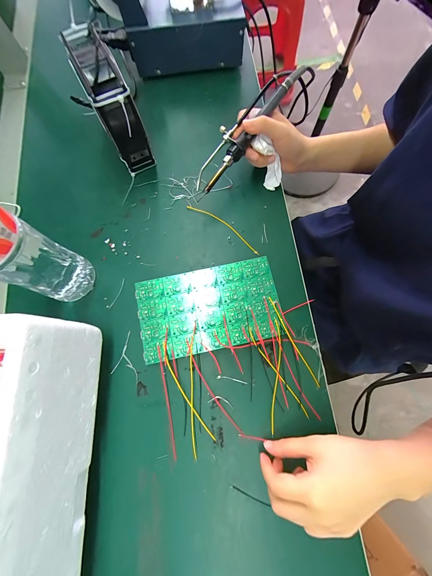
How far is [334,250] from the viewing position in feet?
1.419

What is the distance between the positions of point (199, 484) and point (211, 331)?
166 mm

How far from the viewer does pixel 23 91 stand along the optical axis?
0.414 m

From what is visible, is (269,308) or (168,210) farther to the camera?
(168,210)

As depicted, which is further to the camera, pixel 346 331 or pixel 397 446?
pixel 346 331

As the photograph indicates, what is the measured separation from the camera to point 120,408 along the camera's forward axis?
0.288 meters

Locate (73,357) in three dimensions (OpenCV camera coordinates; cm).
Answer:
(-13.2, 6.3, 22.6)

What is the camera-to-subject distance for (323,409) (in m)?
0.285

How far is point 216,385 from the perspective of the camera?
0.293m

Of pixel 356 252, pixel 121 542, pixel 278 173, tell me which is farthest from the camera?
pixel 356 252

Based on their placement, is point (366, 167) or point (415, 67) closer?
point (415, 67)

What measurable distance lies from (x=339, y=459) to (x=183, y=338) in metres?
0.194

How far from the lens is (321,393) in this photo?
288mm

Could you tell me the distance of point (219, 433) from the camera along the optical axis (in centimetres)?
28.2

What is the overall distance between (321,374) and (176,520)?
225mm

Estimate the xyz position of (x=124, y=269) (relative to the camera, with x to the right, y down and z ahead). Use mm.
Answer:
(-127, -26, 331)

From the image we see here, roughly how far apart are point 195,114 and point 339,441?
51.9cm

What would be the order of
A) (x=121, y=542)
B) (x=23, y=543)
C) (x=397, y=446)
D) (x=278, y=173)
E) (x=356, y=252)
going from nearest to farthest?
(x=23, y=543)
(x=397, y=446)
(x=121, y=542)
(x=278, y=173)
(x=356, y=252)

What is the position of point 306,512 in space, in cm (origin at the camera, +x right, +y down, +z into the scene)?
(7.9, 19.4, 21.2)

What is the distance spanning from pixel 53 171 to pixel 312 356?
0.479 meters

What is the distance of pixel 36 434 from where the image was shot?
0.600ft

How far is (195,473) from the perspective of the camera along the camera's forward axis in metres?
0.273

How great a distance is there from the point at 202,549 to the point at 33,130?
0.618 meters
